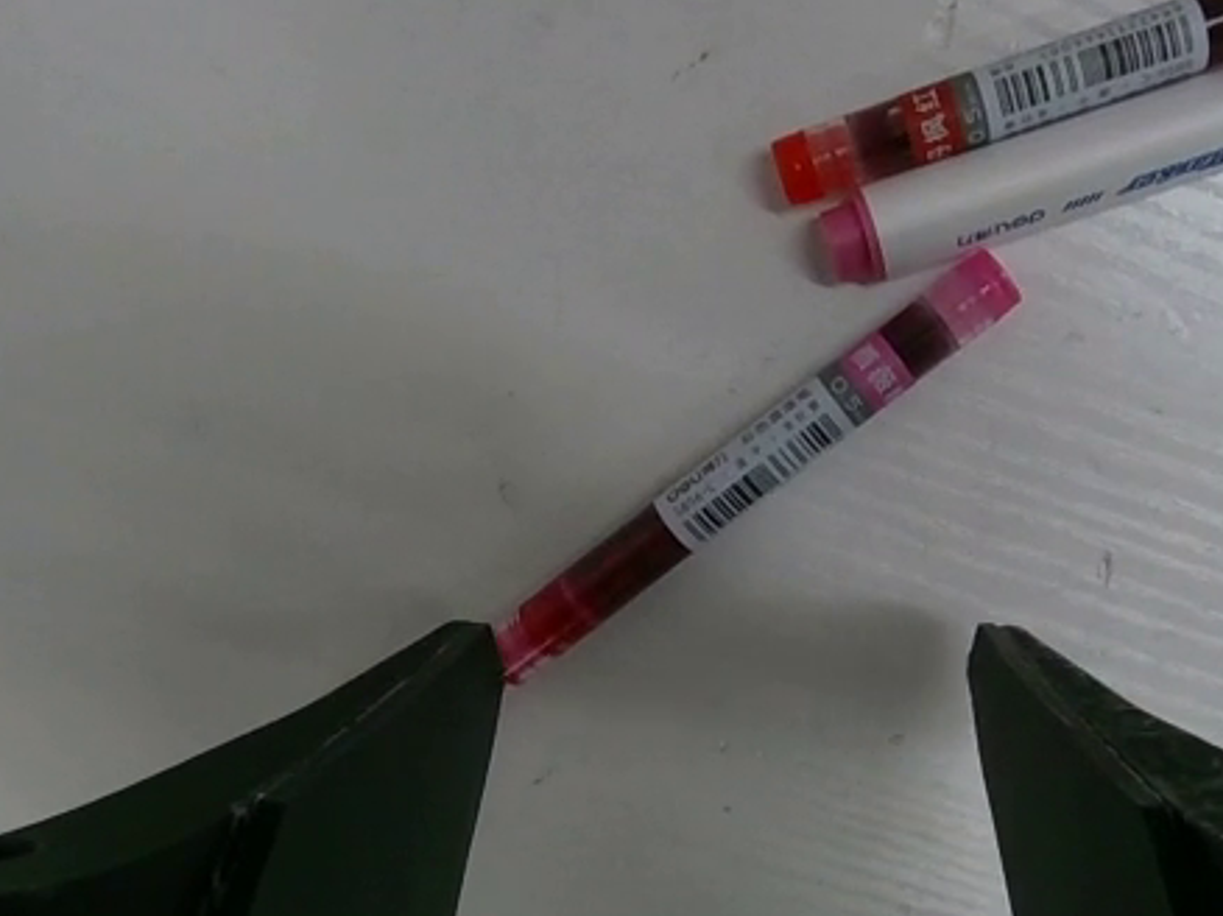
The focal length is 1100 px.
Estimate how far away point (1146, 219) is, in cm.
15.1
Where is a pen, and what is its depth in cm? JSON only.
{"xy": [880, 370], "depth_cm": 15.2}
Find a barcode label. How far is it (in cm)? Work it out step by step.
Position in the image: (1151, 48)
Opposite edges: (982, 106), (1204, 30)
Span in pixels = √((1204 - 982)² + (106 - 30)²) = 235 px
Real span ≈ 3.0 cm
Distance = focal length · real span / span in pixels = 1100 · 3.0 / 235 = 14.0 cm
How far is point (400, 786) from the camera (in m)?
0.11
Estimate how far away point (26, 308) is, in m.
0.16
